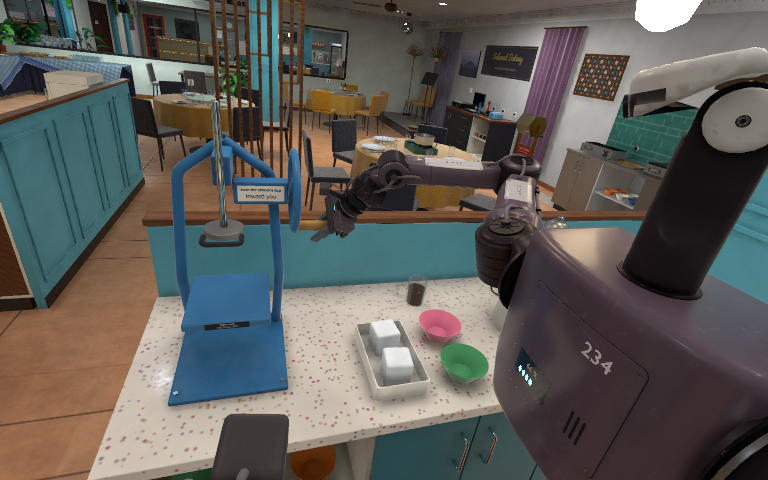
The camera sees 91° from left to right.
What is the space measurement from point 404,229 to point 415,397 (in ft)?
2.021

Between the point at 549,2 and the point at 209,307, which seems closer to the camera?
the point at 209,307

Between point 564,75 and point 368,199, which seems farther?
point 564,75

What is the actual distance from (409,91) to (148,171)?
7777mm

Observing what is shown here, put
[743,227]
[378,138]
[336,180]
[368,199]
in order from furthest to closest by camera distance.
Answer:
[378,138] → [336,180] → [743,227] → [368,199]

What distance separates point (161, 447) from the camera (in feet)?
2.666

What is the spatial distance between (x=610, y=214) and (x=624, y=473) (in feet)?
5.288

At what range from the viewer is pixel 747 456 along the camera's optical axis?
289 millimetres

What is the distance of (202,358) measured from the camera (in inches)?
40.51

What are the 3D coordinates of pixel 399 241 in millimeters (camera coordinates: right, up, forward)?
(59, -6, 1438)

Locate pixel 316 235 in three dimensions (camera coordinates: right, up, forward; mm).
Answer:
(-175, 12, 980)

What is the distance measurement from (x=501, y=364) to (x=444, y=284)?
98.7 cm

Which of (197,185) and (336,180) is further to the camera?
(197,185)

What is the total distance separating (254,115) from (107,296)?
10.267 ft

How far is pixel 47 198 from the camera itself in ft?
7.817

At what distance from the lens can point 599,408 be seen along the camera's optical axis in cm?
39.0

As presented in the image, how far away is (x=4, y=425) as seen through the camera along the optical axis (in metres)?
1.670

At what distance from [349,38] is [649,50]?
7.539 metres

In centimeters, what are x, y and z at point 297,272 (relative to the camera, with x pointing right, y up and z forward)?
(-31.5, -11.8, 137.2)

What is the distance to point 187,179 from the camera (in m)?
4.675

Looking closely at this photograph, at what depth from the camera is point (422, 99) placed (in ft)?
33.898

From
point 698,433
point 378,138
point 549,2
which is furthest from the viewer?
point 549,2

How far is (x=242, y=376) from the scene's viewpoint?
0.991 metres
